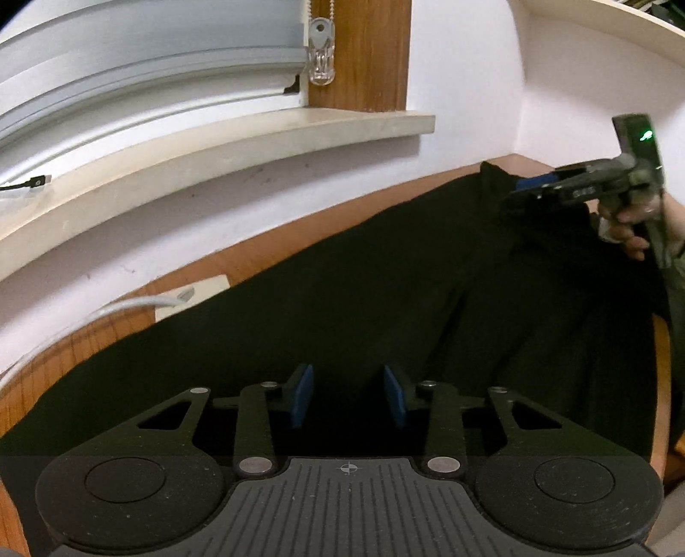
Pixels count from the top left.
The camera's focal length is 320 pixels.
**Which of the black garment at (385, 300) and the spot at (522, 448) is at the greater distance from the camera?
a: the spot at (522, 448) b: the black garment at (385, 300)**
b

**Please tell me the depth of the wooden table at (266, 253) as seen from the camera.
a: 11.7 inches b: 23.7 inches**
a

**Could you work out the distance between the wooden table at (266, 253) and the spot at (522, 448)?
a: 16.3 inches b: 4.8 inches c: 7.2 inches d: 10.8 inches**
d

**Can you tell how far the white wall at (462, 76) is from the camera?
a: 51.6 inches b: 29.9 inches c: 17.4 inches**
c

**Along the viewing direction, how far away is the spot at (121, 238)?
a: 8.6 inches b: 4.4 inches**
a

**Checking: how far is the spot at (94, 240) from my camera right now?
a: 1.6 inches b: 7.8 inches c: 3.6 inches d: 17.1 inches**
b

